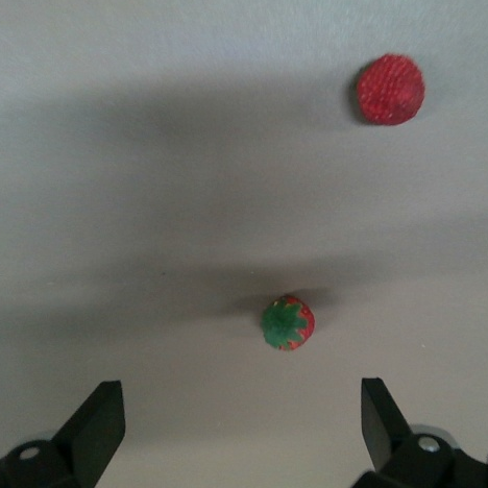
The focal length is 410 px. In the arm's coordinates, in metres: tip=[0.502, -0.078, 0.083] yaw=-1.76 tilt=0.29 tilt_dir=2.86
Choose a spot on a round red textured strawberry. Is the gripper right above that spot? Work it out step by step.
Round red textured strawberry: pixel (289, 321)
Spot straight below the gripper: (253, 280)
Gap right in the picture ≈ 0.020 m
Gap up in the picture ≈ -0.016 m
Picture right, in the arm's axes = (cos(yaw), sin(yaw)) = (cos(-1.76), sin(-1.76)) = (-0.188, -0.982)
Picture up, in the arm's axes = (-sin(yaw), cos(yaw)) = (0.982, -0.188)
Move = gap right × picture right + gap up × picture up = 0.020 × (-0.188, -0.982) + (-0.016) × (0.982, -0.188) = (-0.019, -0.017) m
New position = tip + move = (0.502, -0.078) + (-0.019, -0.017) = (0.483, -0.095) m
Distance to move = √((-0.019)² + (-0.017)²) = 0.025 m
Lined up (within 0.02 m)? 0.025 ≥ 0.02, so no
